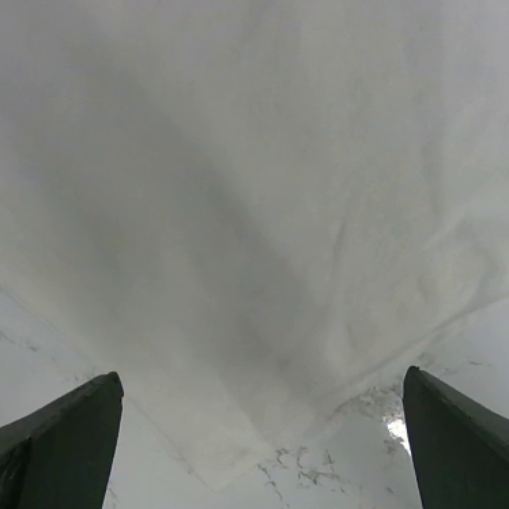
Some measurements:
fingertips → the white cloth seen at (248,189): 3 in
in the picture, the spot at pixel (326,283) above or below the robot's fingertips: above
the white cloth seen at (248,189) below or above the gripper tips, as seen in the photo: above
